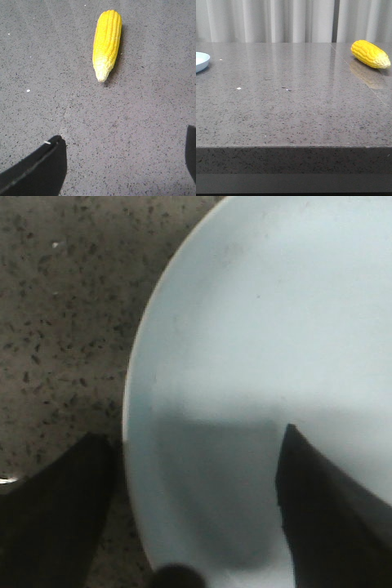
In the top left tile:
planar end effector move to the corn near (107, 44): 1.3 in to the left, then 1.0 in up
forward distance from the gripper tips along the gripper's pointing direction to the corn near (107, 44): 10.7 in
